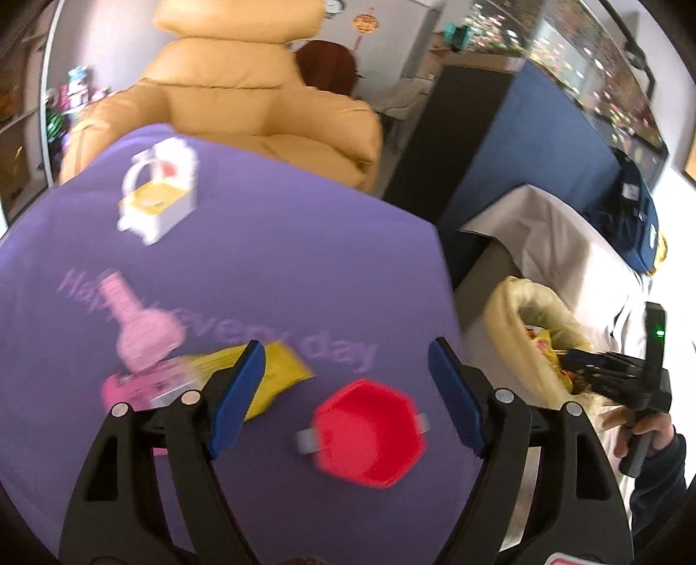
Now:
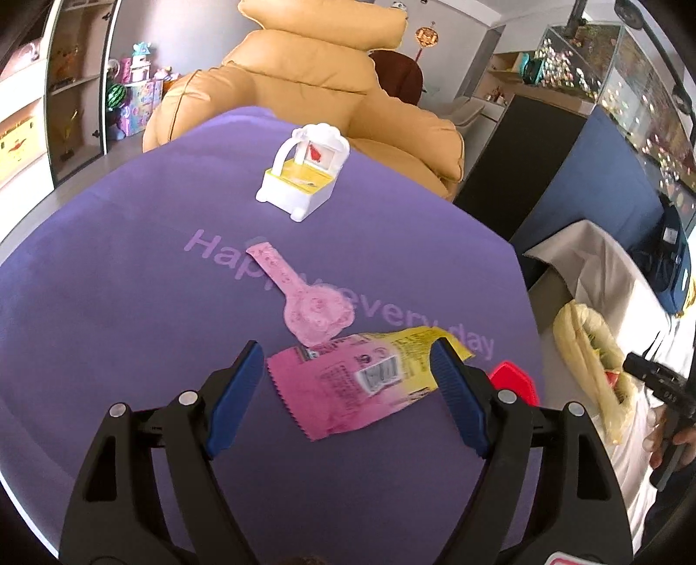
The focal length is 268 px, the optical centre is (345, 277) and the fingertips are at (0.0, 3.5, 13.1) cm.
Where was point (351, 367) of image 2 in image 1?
[147, 394]
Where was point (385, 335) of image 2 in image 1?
[203, 357]
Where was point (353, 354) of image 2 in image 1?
[153, 380]
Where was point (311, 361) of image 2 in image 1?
[122, 387]
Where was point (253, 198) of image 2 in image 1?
[116, 228]
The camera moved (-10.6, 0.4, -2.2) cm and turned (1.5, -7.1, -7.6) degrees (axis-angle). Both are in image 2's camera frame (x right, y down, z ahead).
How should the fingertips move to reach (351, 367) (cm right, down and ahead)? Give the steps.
Match in image 1: (147, 394)
Lens distortion: too large to triangulate
Depth by eye ≈ 14.4 cm
Right of the camera ≈ 0.3 cm
Down from the camera ≈ 5.0 cm
Offset = (right, down, depth) − fingertips = (0.3, 5.0, 14.4) − (0.0, 3.5, 13.1) = (0.3, 1.5, 1.3) cm
If I closed now, would that point be between the fingertips? no
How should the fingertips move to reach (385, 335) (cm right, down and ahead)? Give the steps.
Match in image 1: (203, 357)
Lens distortion: too large to triangulate
Depth by eye ≈ 17.3 cm
Right of the camera = (x − centre x) × depth / focal length = (385 − 345) × 17.3 / 268 = 2.6 cm
Down from the camera = (y − centre y) × depth / focal length = (335 − 277) × 17.3 / 268 = 3.7 cm
Offset = (right, down, depth) − fingertips = (2.6, 3.7, 17.3) − (0.0, 3.5, 13.1) = (2.6, 0.2, 4.2) cm
If I closed now, would that point be between the fingertips? no
